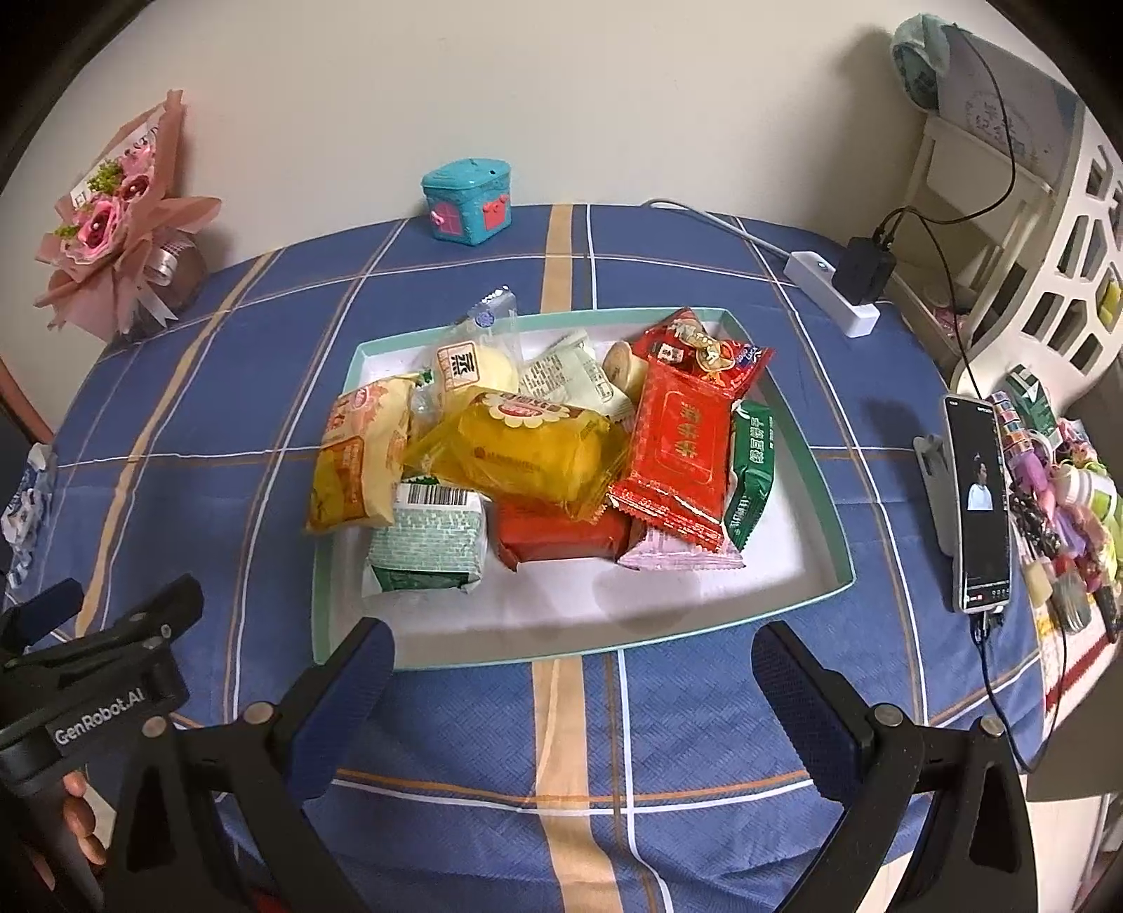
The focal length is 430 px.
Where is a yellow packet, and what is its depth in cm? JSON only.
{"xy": [512, 445], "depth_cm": 19.2}
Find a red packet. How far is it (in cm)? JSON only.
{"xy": [672, 486], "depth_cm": 19.6}
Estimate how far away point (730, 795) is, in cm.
16.8
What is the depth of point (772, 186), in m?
0.420
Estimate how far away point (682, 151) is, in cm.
39.5
